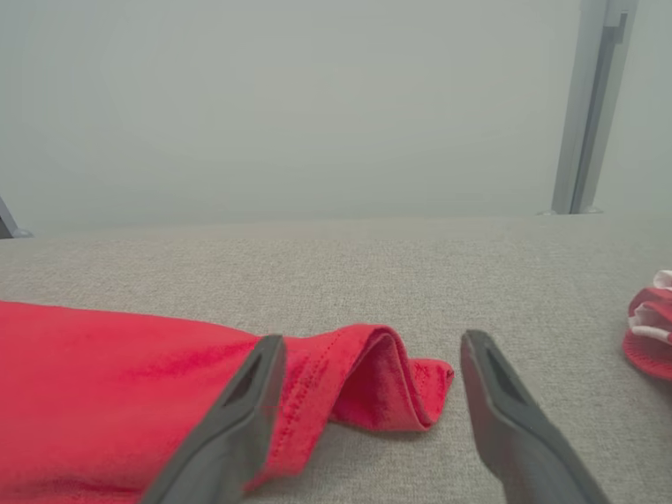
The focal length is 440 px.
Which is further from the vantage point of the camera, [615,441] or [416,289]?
[416,289]

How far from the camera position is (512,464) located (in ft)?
0.229

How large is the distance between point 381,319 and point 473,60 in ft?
1.591

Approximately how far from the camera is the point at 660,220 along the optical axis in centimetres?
36.7

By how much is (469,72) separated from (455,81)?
21 millimetres

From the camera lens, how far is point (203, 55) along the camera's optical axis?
653 millimetres

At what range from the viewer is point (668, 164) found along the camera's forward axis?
0.628 metres

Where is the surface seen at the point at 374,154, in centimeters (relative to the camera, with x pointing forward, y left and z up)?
(68.4, -6.0, 14.8)

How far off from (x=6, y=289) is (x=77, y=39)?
1.499 ft

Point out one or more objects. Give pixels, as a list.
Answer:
- garment (23, 377)

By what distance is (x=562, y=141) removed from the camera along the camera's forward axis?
0.640 meters

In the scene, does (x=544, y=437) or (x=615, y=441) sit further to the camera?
(x=615, y=441)

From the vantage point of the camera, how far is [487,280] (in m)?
0.291

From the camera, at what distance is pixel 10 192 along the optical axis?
32.54 inches

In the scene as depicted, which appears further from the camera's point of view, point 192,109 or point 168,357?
point 192,109

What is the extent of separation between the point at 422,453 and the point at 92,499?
0.133 metres

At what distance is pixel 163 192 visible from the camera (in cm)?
76.9

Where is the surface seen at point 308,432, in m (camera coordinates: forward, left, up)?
(0.154, 0.010, -0.066)
